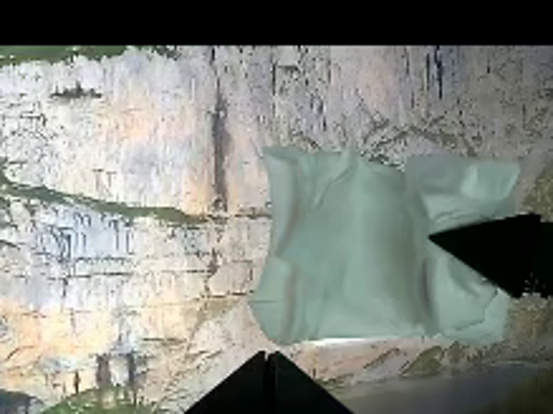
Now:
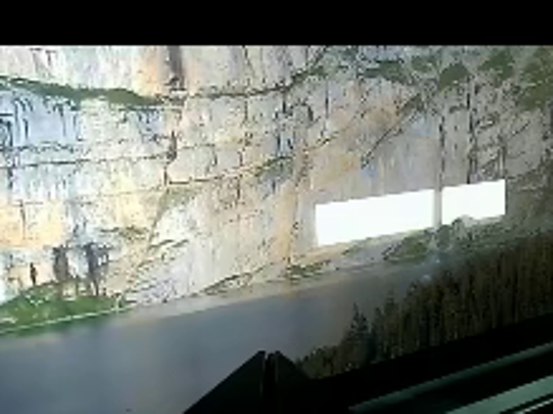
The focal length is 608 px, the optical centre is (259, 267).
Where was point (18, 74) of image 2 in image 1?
[81, 192]
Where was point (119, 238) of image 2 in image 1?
[159, 347]
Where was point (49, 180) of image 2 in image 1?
[100, 290]
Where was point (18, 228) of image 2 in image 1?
[67, 336]
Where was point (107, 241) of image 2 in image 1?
[147, 349]
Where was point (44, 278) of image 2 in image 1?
[86, 385]
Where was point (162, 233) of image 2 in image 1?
[199, 344]
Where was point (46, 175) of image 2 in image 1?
[98, 285]
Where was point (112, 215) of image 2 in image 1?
[154, 325]
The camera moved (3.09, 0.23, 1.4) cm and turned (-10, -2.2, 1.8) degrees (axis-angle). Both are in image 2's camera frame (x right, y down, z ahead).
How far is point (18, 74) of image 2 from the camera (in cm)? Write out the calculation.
Same point in image 1: (81, 192)
Lens distortion: small
Without the rotation = (81, 192) rotated by (10, 2.2, -1.8) degrees = (96, 88)
Shift in x = 96 - 18 = 78 px
Pixels from centre = 96 - 259 = -163 px
Depth = (focal length * move right - pixels from centre * move ahead) / shift = (608 * 3.09 - (-163) * 1.4) / 78 = (1878.72 - (-228.2)) / 78 = 2106.92 / 78 = 27.0 cm
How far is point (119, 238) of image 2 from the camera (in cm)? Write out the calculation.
Same point in image 1: (159, 347)
Lens distortion: small
Without the rotation = (159, 347) rotated by (10, 2.2, -1.8) degrees = (184, 243)
Shift in x = 184 - 119 = 65 px
Pixels from centre = 184 - 259 = -75 px
Depth = (focal length * move right - pixels from centre * move ahead) / shift = (608 * 3.09 - (-75) * 1.4) / 65 = (1878.72 - (-105)) / 65 = 1983.72 / 65 = 30.5 cm
